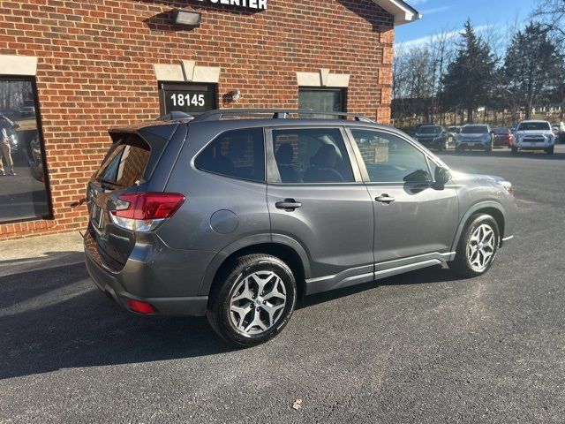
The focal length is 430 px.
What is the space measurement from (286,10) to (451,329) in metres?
6.57

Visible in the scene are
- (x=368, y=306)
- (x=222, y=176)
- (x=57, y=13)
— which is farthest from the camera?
(x=57, y=13)

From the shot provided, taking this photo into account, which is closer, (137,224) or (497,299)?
(137,224)

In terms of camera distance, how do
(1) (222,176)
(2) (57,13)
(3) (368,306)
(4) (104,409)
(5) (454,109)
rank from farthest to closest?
(5) (454,109), (2) (57,13), (3) (368,306), (1) (222,176), (4) (104,409)

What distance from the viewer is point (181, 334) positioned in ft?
11.6

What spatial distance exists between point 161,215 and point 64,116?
14.9ft

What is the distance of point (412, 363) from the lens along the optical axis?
3.08 m

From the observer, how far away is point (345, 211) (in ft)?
11.9

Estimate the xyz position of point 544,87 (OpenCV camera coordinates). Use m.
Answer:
(33.00, -15.75, 54.78)

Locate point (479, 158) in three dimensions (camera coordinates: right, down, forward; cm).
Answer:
(946, -256, 2083)

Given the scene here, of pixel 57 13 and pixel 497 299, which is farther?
pixel 57 13

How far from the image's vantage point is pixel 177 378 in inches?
115

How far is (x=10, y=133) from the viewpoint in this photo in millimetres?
6461

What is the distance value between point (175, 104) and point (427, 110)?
180 ft

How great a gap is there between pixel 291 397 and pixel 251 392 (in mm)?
264

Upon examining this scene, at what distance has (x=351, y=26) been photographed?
879 centimetres

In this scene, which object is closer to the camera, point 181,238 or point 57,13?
point 181,238

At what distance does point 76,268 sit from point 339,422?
12.8ft

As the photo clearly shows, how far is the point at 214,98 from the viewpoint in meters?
7.67

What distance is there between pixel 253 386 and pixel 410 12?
28.2ft

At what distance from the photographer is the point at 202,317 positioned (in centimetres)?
386

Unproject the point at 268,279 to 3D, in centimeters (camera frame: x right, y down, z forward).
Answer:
(-10, 51, 331)

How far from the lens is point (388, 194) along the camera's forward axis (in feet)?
12.7
